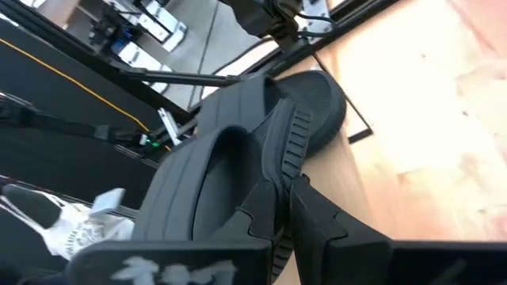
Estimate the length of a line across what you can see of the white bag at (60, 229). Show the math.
True span ≈ 23.4 cm
Edges: (53, 255), (69, 203)
Span in pixels = √((69 − 53)² + (255 − 203)²) = 54 px
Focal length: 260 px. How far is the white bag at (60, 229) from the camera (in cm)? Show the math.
Depth = focal length × true span / span in pixels = 260 × 23.4 / 54 = 112.7 cm
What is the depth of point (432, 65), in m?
0.340
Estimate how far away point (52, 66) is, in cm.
206.3
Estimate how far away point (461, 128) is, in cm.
28.1
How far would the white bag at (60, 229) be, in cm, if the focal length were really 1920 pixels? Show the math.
Depth = focal length × true span / span in pixels = 1920 × 23.4 / 54 = 832.0 cm
